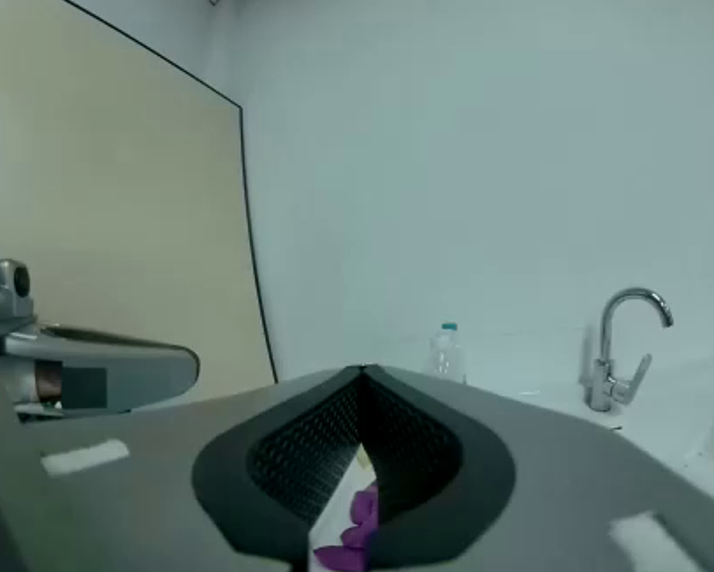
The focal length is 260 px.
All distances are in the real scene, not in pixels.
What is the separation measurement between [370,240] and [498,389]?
48.3 centimetres

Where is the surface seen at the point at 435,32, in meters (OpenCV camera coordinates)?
(0.233, -0.757, 0.563)

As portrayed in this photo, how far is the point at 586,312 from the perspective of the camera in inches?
19.11

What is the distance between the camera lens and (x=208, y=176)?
0.71m

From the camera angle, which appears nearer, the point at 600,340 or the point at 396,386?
the point at 396,386

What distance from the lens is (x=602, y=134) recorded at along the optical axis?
0.43 m

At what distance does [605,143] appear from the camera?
1.403 feet

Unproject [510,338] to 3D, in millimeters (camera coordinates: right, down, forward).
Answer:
(348, 130, 557)

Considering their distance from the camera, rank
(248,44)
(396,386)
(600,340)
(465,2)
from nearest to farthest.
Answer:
(396,386) → (600,340) → (465,2) → (248,44)

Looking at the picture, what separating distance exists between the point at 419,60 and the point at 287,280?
76.5cm

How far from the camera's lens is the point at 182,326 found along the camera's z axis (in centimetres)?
57.8

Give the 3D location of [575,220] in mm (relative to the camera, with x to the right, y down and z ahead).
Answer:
(498, -132, 481)

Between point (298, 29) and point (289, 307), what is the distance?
107.1 centimetres

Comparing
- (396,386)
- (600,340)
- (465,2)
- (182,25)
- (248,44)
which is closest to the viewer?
(396,386)

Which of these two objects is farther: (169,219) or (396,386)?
(169,219)

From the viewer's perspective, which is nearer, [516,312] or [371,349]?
[516,312]

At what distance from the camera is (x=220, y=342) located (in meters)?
0.66

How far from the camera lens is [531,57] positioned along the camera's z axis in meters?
0.47

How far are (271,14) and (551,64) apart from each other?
1.19 m

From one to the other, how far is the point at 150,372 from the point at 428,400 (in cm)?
13.2

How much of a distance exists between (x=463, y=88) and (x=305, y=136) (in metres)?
0.49

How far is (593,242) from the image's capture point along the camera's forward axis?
1.537 feet

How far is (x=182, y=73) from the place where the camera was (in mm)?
631
